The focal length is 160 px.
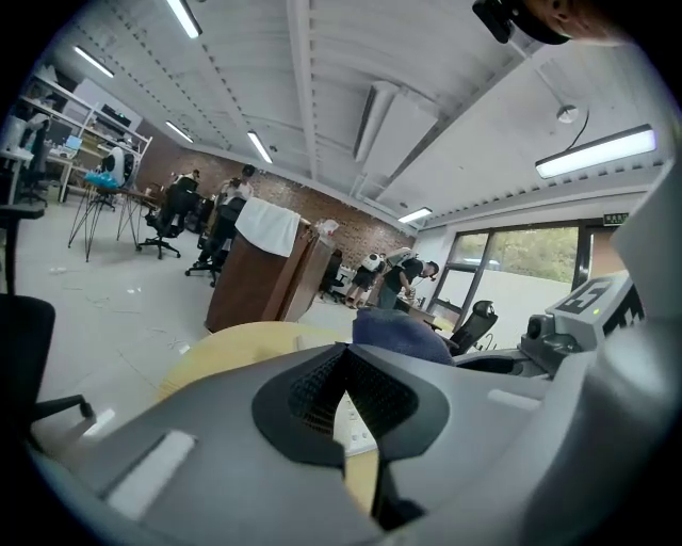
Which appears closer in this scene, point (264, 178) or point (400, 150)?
point (400, 150)

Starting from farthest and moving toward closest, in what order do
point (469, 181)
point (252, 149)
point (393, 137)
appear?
point (252, 149) → point (469, 181) → point (393, 137)

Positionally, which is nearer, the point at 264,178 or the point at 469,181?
the point at 469,181

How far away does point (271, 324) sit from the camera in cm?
39.9

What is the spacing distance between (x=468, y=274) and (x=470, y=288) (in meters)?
0.35

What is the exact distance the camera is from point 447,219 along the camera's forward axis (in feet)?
10.71

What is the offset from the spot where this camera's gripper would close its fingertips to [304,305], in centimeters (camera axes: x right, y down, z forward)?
(-40.8, 34.0, 151.0)

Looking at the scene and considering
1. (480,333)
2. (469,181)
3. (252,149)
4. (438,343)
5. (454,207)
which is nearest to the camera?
(438,343)

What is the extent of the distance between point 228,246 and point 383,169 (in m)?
2.53

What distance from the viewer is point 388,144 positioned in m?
1.77

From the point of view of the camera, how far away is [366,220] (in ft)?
14.32

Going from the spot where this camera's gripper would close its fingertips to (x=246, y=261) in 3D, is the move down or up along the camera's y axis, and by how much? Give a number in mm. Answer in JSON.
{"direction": "up", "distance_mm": 86}

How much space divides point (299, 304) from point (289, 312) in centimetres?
23.0

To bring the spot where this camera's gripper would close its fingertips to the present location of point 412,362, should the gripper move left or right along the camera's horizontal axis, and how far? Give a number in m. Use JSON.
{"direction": "right", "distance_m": 0.031}

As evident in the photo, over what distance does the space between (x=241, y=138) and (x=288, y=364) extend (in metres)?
5.13

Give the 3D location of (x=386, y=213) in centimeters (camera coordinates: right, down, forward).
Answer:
(124.5, -154.4, 438.6)

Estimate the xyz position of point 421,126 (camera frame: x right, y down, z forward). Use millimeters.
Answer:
(847, -1524, 1292)

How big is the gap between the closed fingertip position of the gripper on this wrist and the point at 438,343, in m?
0.07

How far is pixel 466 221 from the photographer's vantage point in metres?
2.76

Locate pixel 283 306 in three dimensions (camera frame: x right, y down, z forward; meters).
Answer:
(-0.414, 0.275, 1.080)

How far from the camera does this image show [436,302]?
10.400ft

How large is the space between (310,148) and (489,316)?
12.606ft

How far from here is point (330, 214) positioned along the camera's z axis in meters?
4.26

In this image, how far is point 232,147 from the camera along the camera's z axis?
3.53m

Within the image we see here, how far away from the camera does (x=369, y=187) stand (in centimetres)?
351.2

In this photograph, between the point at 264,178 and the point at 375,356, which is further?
the point at 264,178

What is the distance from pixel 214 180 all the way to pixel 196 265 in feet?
11.70
